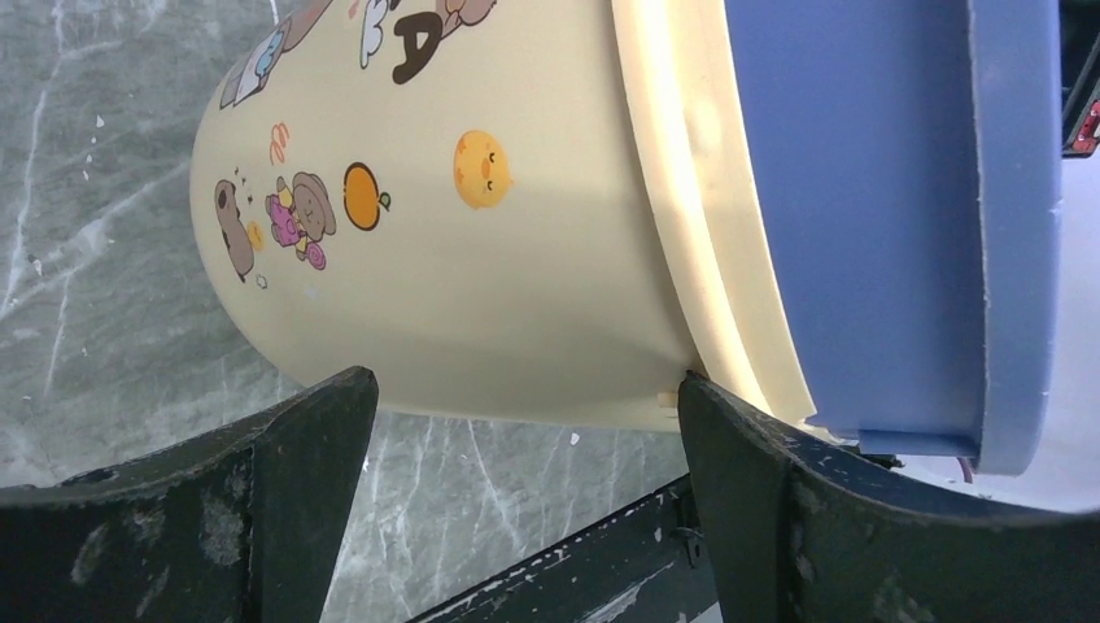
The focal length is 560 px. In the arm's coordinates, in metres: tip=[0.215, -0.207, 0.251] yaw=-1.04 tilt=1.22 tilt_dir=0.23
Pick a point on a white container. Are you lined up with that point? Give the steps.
White container: at (506, 195)
Where the gripper would land if it went straight down: (282, 410)
Gap right in the picture ≈ -0.021 m (measured in the arm's xy plane; from this camera angle, the point appears right of the landing spot)
Gap up in the picture ≈ 0.040 m
Picture right, in the arm's axes = (cos(yaw), sin(yaw)) = (cos(-1.04), sin(-1.04)) = (0.506, -0.862)
Picture up, in the arm's axes = (-sin(yaw), cos(yaw)) = (0.862, 0.506)
Move = gap right * picture right + gap up * picture up = -0.021 * (0.506, -0.862) + 0.040 * (0.862, 0.506) = (0.024, 0.038) m
Target = tip + move = (0.215, -0.207) + (0.024, 0.038) = (0.239, -0.169) m
Distance to move = sqrt(0.024^2 + 0.038^2) = 0.045 m
Lined up (within 0.02 m)? 0.045 >= 0.02, so no
